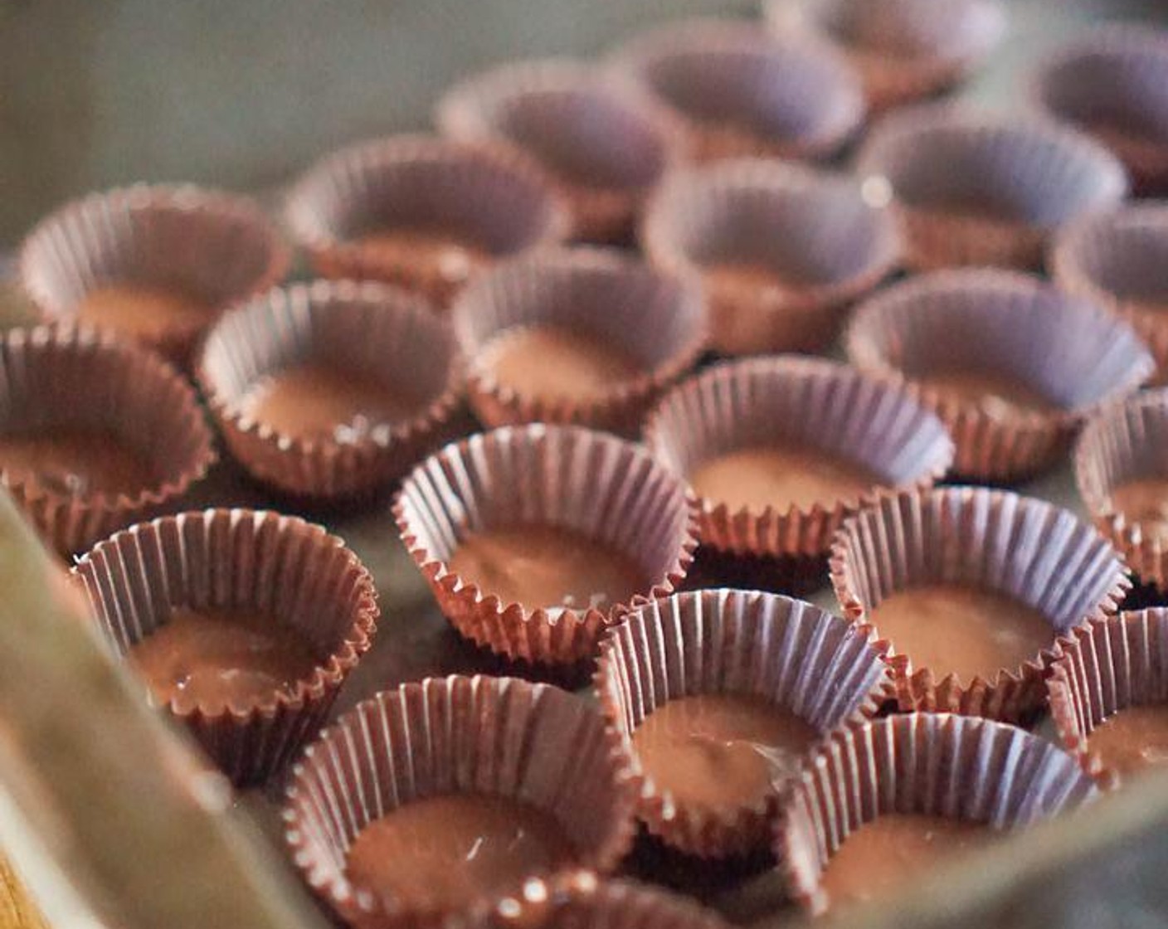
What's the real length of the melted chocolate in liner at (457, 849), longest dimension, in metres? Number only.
0.03
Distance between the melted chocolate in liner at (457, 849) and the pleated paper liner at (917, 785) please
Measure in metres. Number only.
0.06
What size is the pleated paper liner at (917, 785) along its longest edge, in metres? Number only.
0.04
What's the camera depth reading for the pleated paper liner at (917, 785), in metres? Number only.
0.29
